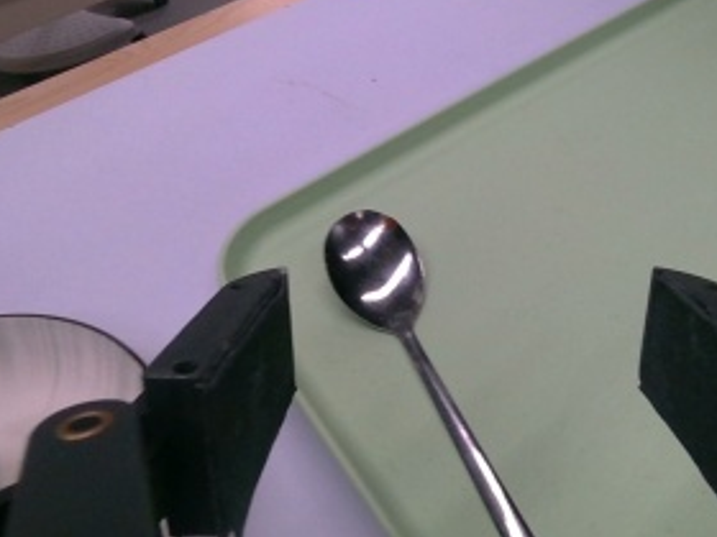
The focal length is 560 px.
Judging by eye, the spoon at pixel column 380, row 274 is 0.213 m from the camera.
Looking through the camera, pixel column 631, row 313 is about 0.192 m away.
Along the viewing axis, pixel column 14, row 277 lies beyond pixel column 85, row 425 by 0.200 m.
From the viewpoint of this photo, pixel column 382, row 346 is 0.204 m away.
